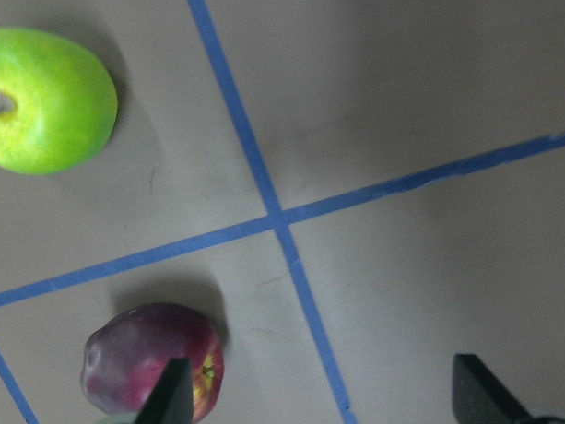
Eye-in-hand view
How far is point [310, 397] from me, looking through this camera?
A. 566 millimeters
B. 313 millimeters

B

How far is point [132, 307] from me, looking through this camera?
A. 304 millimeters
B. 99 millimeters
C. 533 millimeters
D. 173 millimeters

A

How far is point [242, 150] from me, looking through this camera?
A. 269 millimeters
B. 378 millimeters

A

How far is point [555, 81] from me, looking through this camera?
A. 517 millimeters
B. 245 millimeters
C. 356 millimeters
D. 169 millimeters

B

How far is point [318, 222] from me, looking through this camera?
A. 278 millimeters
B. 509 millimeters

A

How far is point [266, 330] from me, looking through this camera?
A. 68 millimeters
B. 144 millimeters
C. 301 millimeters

C

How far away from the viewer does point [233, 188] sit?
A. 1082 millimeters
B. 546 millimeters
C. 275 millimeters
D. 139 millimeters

C

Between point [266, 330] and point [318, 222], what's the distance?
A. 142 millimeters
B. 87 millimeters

B

